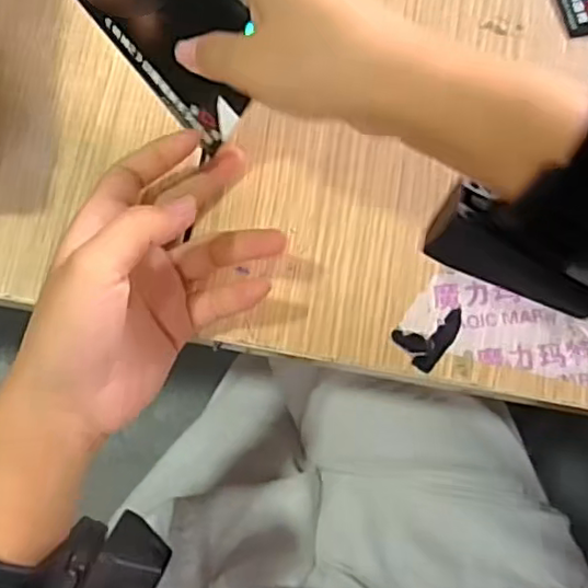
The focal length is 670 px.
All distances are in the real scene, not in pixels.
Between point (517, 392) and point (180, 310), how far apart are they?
16.1 cm

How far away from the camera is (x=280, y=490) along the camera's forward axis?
0.487 m

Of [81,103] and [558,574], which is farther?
[558,574]

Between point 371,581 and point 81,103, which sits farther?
point 371,581

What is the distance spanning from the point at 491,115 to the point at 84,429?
0.187m

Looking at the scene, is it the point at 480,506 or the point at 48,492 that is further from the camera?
the point at 480,506

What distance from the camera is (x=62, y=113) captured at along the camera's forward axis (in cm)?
33.8

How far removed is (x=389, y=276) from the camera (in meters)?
0.333

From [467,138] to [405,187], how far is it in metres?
0.116

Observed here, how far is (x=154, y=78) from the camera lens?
0.317 m

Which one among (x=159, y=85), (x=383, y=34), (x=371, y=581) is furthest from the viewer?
(x=371, y=581)

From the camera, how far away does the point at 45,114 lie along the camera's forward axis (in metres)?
0.338

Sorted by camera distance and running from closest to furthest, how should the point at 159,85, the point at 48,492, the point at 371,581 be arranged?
the point at 48,492 → the point at 159,85 → the point at 371,581

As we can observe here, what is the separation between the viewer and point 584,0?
0.369m

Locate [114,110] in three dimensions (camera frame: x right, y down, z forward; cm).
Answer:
(-9.5, -9.7, 34.0)

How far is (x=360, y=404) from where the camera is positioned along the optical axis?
472 millimetres

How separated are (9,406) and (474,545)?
12.50 inches

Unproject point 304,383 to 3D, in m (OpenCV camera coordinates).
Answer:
(0.006, 0.064, 0.494)

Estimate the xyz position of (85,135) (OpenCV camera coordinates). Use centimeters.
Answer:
(-10.9, -8.3, 33.6)

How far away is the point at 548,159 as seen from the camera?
21.5 cm

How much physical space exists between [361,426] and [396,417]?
0.084 ft

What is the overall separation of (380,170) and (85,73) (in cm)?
16.3

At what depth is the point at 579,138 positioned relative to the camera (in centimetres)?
20.9
